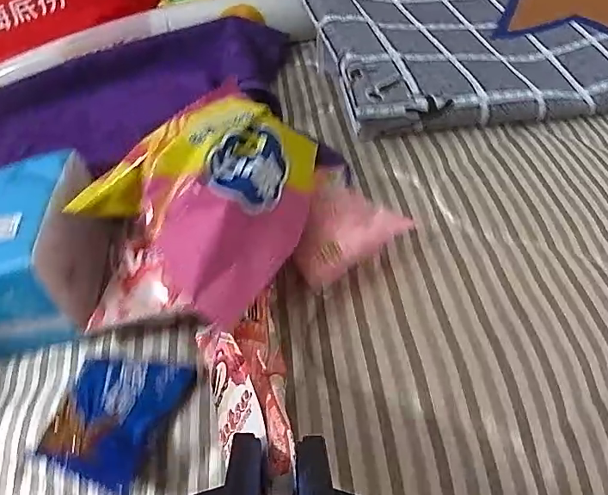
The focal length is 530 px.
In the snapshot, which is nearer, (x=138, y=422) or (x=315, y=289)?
(x=138, y=422)

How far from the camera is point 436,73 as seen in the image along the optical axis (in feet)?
0.958

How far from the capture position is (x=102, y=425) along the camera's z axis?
0.549ft

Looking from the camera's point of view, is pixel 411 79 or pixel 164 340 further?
pixel 411 79

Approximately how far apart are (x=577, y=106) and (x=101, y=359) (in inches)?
11.89

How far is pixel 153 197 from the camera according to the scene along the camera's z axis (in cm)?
18.6

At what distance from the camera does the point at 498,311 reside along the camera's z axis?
204 millimetres

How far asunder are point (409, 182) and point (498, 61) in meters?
0.118

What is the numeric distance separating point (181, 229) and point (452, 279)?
0.381ft

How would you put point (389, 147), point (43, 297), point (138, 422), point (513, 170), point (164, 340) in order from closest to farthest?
point (138, 422) → point (43, 297) → point (164, 340) → point (513, 170) → point (389, 147)

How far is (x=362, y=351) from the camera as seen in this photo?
20.0cm

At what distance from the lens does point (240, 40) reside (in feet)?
1.205

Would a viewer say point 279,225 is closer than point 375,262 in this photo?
Yes

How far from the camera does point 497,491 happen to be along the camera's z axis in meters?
0.151

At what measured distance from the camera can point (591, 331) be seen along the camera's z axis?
191mm

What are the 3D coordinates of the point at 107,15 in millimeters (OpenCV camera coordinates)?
(-180, -224, 444)

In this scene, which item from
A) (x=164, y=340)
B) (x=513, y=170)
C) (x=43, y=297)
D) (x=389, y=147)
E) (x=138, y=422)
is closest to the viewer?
(x=138, y=422)

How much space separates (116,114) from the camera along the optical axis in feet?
1.244

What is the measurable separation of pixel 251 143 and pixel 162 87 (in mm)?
242

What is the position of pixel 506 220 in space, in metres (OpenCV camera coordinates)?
(0.098, -0.015, 0.243)

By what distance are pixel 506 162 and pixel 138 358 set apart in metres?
0.217

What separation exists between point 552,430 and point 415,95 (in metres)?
0.189

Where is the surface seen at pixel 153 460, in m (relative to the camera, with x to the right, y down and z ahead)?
(-0.054, 0.076, 0.174)
